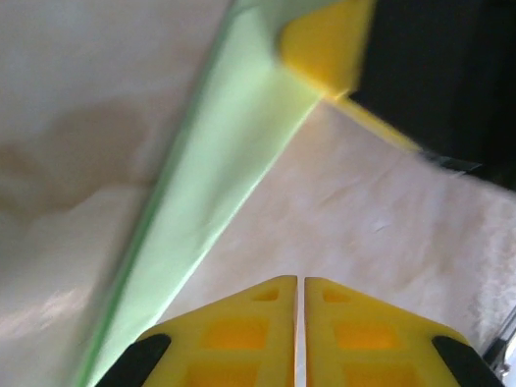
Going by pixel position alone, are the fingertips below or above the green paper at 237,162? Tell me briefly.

The fingertips appear below the green paper at 237,162 in the 2D image.

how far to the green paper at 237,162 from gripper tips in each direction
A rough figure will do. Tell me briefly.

The move is 2 cm to the left, 1 cm up and 6 cm forward.

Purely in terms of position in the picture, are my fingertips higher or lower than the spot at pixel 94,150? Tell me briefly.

The fingertips are lower in the picture.

